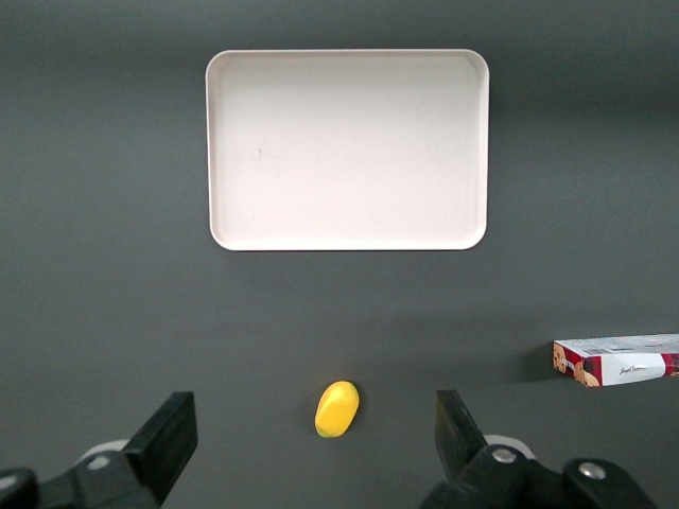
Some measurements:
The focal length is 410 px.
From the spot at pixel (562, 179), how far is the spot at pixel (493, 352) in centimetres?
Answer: roughly 25.4 cm
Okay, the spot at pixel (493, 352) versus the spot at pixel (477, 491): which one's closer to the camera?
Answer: the spot at pixel (477, 491)
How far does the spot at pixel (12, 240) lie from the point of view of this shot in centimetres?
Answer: roughly 56.5 cm
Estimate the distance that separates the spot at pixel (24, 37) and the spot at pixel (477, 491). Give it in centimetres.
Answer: roughly 72.4 cm
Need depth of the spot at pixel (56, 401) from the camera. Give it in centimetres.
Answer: roughly 58.4 cm
